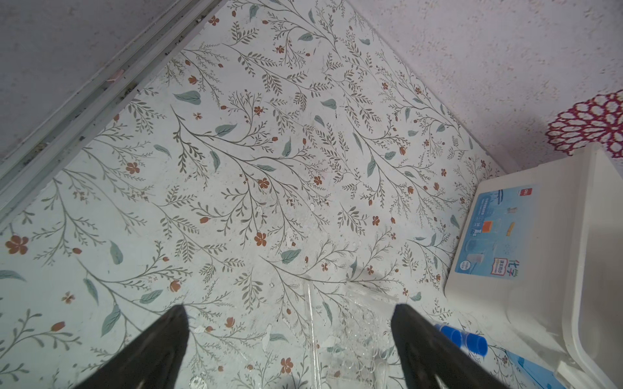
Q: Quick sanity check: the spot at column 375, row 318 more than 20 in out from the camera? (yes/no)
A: No
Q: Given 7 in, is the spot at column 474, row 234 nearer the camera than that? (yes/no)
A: No
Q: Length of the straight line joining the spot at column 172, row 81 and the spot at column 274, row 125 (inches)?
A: About 5.8 in.
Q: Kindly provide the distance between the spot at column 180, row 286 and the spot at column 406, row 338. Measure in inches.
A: Somewhere around 10.3 in.
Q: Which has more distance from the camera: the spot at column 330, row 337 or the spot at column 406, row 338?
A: It's the spot at column 330, row 337.
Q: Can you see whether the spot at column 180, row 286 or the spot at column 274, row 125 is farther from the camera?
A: The spot at column 274, row 125 is farther.
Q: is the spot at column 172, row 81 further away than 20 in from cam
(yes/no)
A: No
